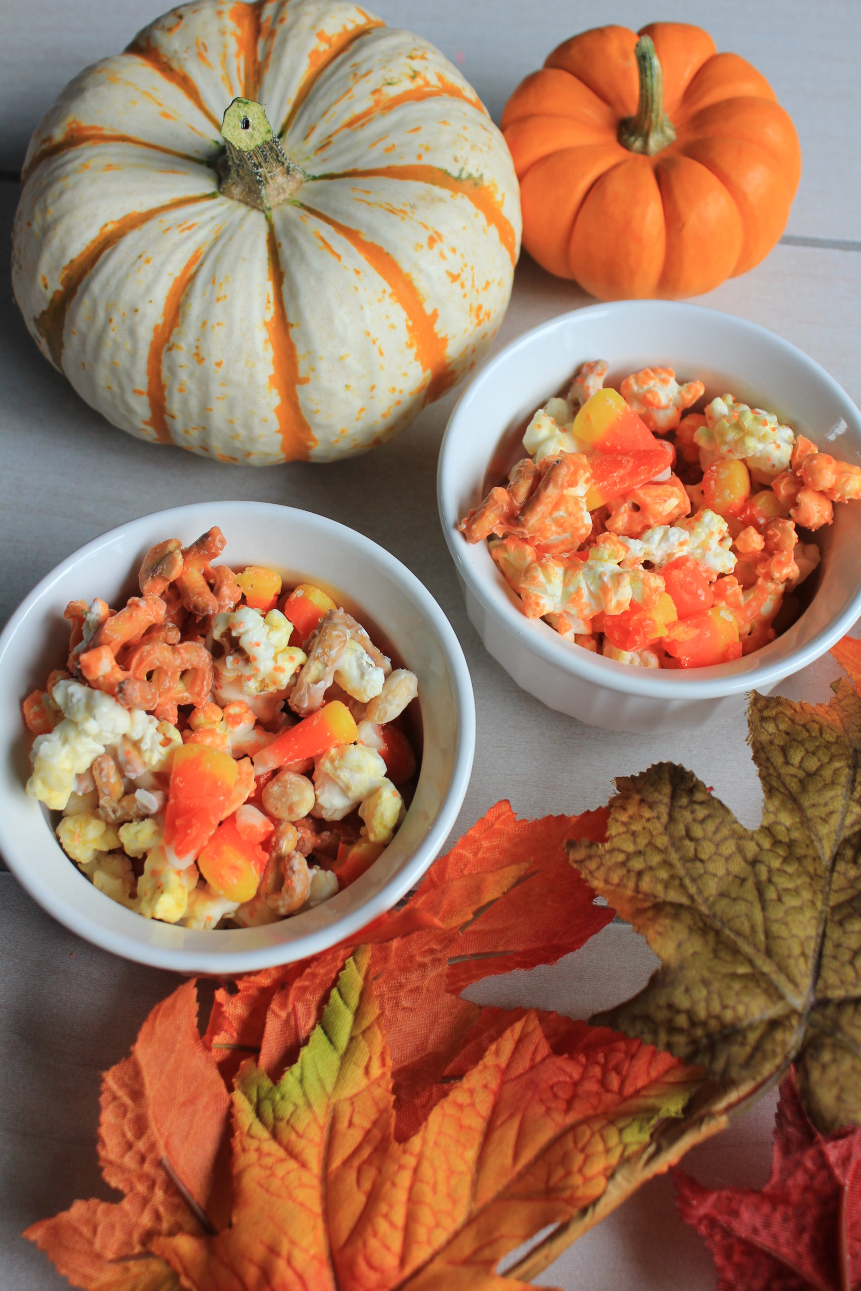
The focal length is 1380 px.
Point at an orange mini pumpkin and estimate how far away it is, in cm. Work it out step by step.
Position in the image: (649, 162)
Endpoints: (502, 118), (789, 203)
Size in the image = sqrt((789 - 502)^2 + (203 - 118)^2) = 299 px
Physical size ≈ 7.7 cm
Depth = focal length * physical size / size in the image = 1380 * 7.7 / 299 = 35.5 cm
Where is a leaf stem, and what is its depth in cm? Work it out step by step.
Position in the image: (645, 1167)
Endpoints: (511, 1278), (783, 1069)
Size in the image = sqrt((783 - 511)^2 + (1278 - 1069)^2) = 343 px
Physical size ≈ 6.2 cm
Depth = focal length * physical size / size in the image = 1380 * 6.2 / 343 = 24.9 cm
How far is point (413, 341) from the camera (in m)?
0.319
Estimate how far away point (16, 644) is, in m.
0.281
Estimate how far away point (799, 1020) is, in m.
0.257
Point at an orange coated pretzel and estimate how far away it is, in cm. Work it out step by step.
Position in the image: (199, 572)
Endpoints: (194, 613), (213, 526)
Size in the image = sqrt((213 - 194)^2 + (613 - 526)^2) = 89 px
Physical size ≈ 1.9 cm
Depth = focal length * physical size / size in the image = 1380 * 1.9 / 89 = 29.5 cm
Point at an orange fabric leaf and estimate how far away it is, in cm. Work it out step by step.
Position in the image: (449, 953)
Endpoints: (229, 1077), (604, 825)
Size in the image = sqrt((604 - 229)^2 + (1077 - 825)^2) = 452 px
Physical size ≈ 9.4 cm
Depth = focal length * physical size / size in the image = 1380 * 9.4 / 452 = 28.7 cm
